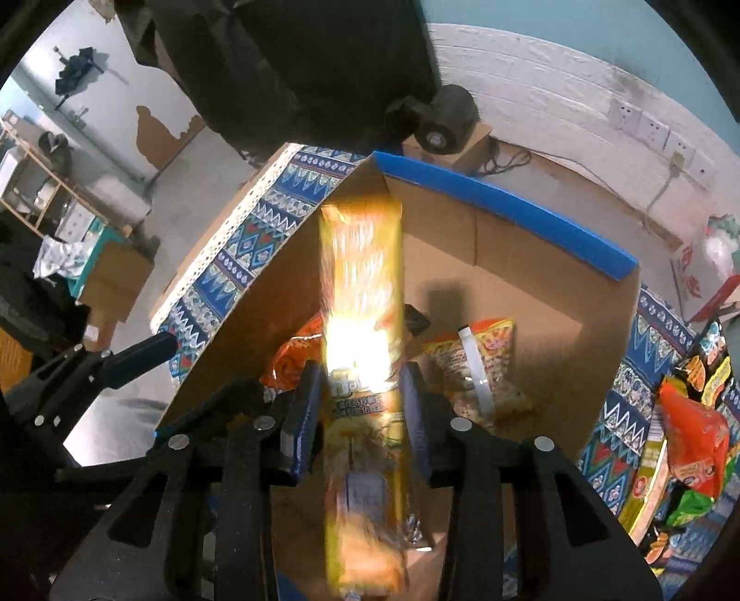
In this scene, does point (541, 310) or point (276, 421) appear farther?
point (541, 310)

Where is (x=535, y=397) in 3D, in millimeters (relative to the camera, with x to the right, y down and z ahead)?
(149, 83, 196)

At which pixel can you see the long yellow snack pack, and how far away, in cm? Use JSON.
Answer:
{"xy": [366, 370], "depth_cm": 9.8}

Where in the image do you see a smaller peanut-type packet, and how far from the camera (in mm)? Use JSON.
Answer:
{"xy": [481, 365], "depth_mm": 179}

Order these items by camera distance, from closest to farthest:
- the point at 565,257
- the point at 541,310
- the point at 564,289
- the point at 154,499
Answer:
the point at 154,499 < the point at 565,257 < the point at 564,289 < the point at 541,310

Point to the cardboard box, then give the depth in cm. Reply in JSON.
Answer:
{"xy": [532, 278], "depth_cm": 20.7}

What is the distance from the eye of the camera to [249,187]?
427 millimetres

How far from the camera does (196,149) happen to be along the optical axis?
1.605m

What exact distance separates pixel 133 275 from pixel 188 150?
1190 mm

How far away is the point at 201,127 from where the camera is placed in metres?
1.770

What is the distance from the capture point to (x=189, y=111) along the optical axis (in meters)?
1.605

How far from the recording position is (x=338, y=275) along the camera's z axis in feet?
0.336

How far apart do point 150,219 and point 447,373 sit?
6.336 ft

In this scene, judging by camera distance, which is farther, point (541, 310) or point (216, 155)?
point (216, 155)

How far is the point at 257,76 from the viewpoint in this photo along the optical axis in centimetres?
38.5

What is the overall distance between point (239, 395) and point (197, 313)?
0.285 metres

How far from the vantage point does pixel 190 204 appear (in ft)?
4.152

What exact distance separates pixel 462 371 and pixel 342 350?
12.1 centimetres

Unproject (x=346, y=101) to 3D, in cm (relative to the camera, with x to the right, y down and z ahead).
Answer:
(-2.6, -43.8, 52.2)

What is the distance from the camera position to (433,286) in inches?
10.66
